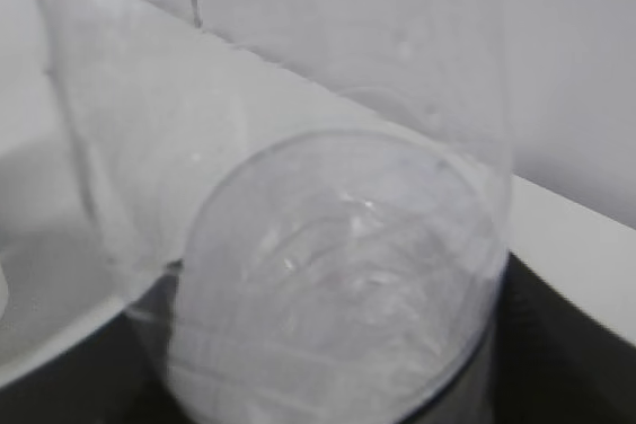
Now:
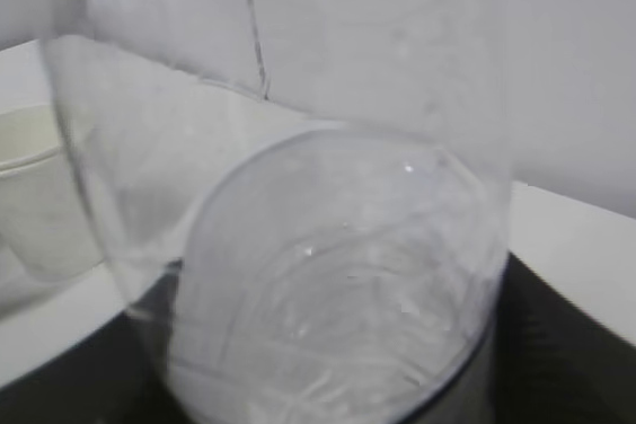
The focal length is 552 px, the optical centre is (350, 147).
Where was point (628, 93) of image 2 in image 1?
[559, 71]
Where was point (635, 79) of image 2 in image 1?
[567, 59]
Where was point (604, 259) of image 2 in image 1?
[514, 228]
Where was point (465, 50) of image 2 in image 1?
[408, 5]
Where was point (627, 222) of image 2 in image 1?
[540, 192]
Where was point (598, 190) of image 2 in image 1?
[519, 157]
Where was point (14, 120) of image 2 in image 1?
out of view
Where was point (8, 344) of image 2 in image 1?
out of view
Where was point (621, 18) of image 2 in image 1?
out of view
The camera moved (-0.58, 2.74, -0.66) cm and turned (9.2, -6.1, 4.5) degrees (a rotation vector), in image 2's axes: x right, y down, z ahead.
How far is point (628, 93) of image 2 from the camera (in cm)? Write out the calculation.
Match in image 1: (559, 71)
Lens distortion: small
With the camera's turn undone = (559, 71) rotated by (-9.2, 6.1, -4.5) degrees = (623, 140)
Shift in y = 140 - 93 = 47 px
Pixels from centre = 140 - 147 = -7 px
Depth = (focal length * move down - pixels from centre * move ahead) / shift = (552 * 2.74 - (-7) * (-0.66)) / 47 = (1512.48 - 4.62) / 47 = 1507.86 / 47 = 32.1 cm
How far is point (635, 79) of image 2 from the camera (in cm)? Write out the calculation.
Match in image 1: (567, 59)
Lens distortion: small
With the camera's turn undone = (567, 59) rotated by (-9.2, 6.1, -4.5) degrees = (630, 127)
Shift in y = 127 - 79 = 48 px
Pixels from centre = 127 - 147 = -20 px
Depth = (focal length * move down - pixels from centre * move ahead) / shift = (552 * 2.74 - (-20) * (-0.66)) / 48 = (1512.48 - 13.2) / 48 = 1499.28 / 48 = 31.2 cm
